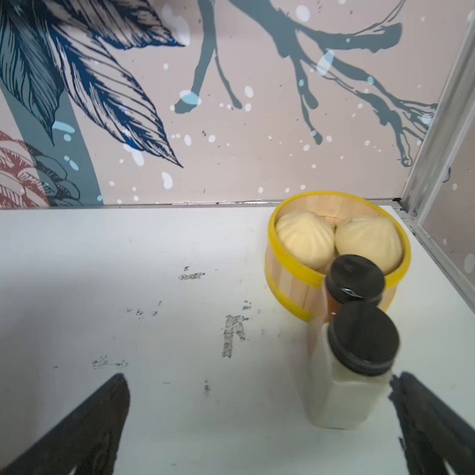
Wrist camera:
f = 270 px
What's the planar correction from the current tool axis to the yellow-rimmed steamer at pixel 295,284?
Move the gripper 33 mm right and 80 mm down.
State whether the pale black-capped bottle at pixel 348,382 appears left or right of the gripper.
I'd say right.
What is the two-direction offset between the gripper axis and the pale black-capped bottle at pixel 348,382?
Move 54 mm right and 65 mm down.
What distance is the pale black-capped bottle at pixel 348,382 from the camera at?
Roughly 168 mm.
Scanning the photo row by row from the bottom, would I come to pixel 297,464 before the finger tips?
Yes.
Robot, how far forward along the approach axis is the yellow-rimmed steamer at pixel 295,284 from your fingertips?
165 mm ahead.
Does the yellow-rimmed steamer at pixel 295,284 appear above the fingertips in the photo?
Yes.
